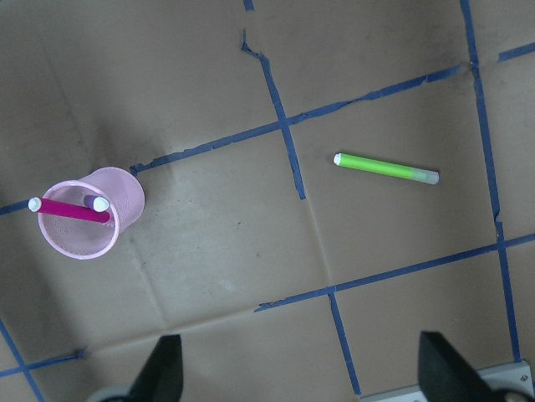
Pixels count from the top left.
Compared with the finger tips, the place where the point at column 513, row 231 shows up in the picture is higher.
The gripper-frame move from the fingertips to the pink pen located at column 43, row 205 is 25 cm to the left, 3 cm up and 25 cm forward.
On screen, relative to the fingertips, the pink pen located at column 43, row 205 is higher.
